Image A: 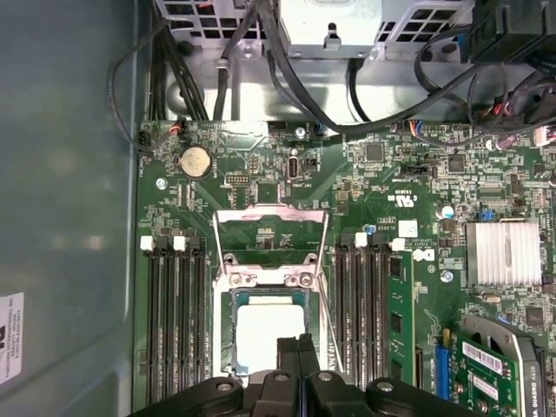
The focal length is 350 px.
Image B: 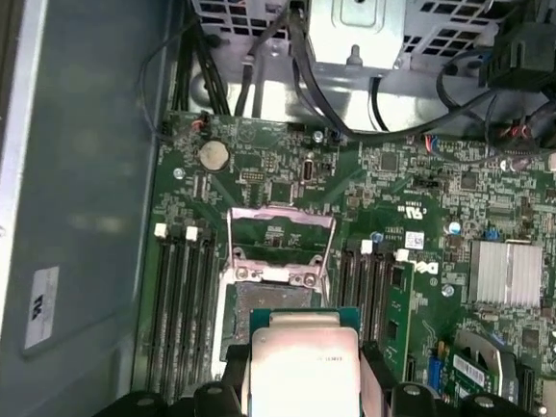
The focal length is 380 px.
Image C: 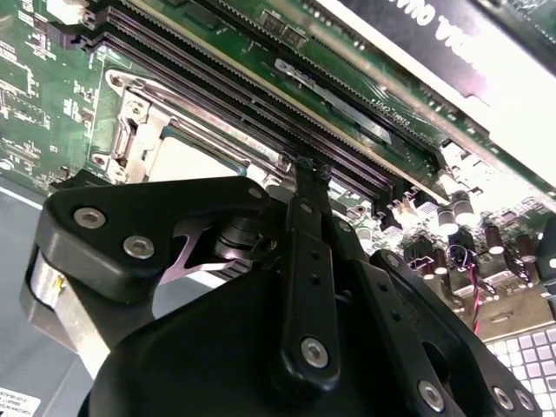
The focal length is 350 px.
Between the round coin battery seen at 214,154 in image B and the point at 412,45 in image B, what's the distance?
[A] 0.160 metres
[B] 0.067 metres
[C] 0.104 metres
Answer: A
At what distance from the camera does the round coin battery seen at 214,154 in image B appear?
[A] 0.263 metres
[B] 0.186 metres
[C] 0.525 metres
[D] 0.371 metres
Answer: A
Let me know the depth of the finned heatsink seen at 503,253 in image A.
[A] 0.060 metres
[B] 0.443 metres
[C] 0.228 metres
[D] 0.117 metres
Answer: C
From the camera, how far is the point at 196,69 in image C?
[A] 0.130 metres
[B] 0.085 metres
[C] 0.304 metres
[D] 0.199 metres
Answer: A
